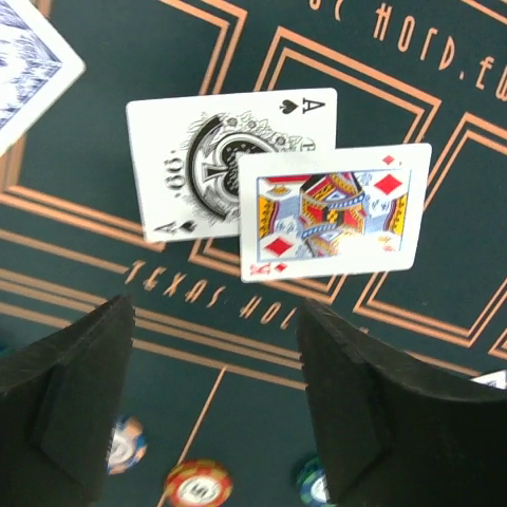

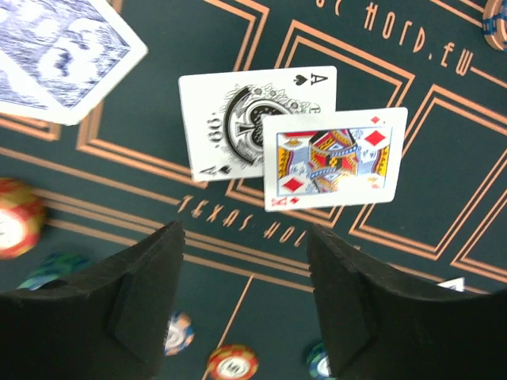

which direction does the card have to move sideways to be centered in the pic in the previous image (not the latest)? Left
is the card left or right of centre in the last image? Right
